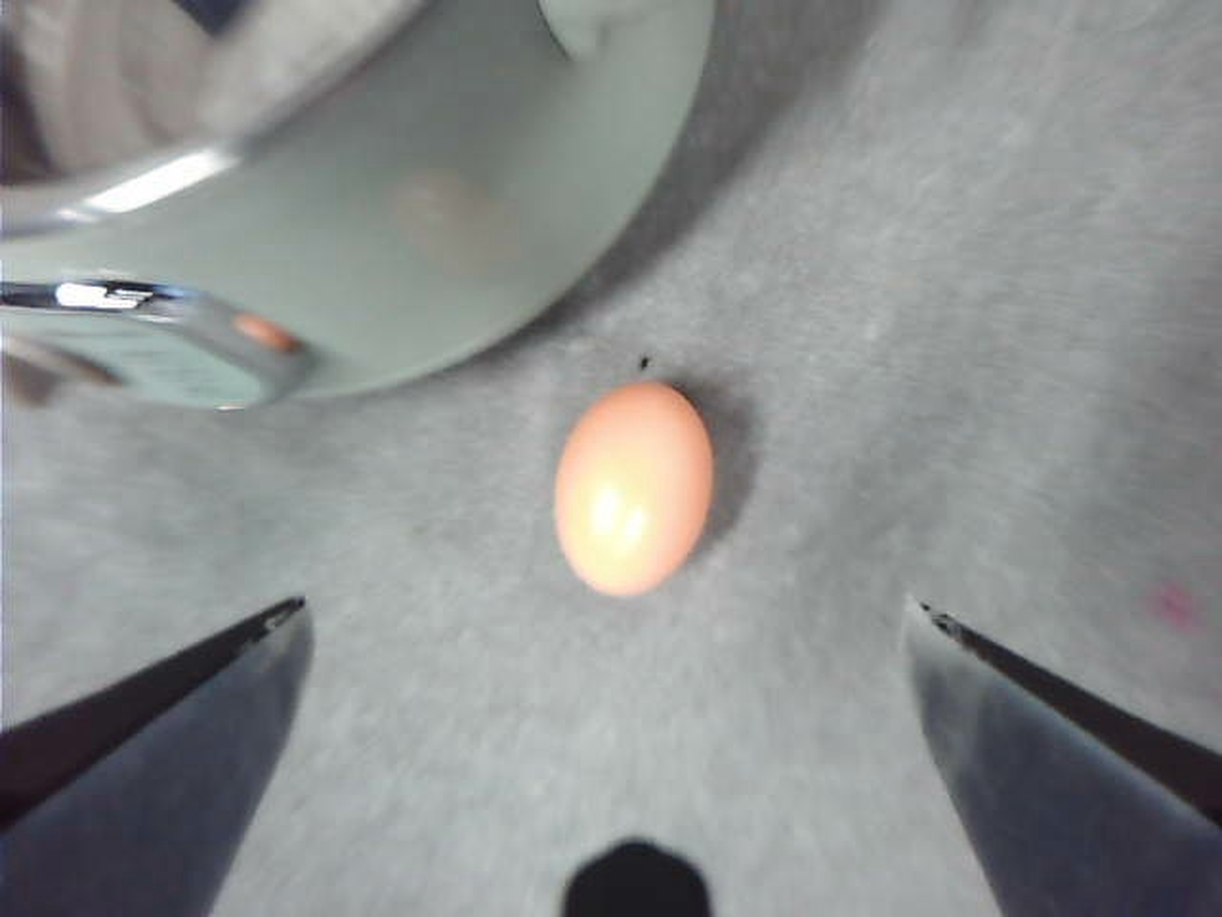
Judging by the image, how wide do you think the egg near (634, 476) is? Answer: 4.2 centimetres
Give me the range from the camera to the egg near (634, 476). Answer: 22.3 centimetres
